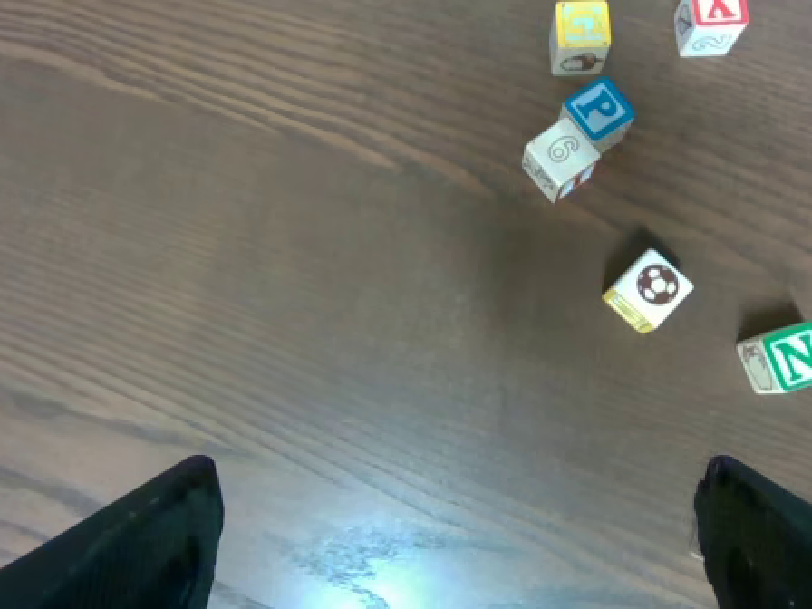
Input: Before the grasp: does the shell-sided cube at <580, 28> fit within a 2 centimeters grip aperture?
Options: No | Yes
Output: No
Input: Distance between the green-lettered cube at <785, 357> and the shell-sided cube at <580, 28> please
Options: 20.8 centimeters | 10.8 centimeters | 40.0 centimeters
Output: 20.8 centimeters
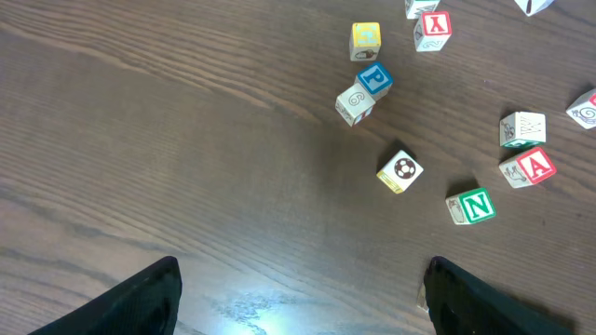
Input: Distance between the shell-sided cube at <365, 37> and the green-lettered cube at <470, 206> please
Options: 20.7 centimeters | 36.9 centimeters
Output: 20.7 centimeters
